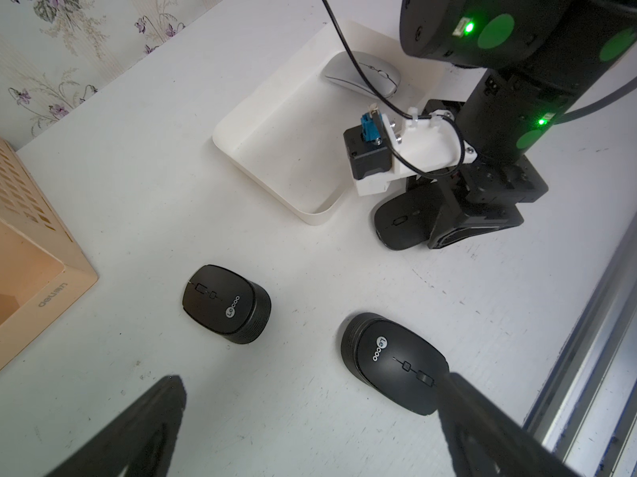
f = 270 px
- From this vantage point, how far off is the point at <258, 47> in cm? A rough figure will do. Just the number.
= 45
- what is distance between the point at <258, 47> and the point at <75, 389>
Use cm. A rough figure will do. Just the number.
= 51
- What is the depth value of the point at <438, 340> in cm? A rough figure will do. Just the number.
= 27
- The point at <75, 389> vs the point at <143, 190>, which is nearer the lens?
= point at <75, 389>
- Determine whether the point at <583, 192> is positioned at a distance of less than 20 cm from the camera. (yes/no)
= No.
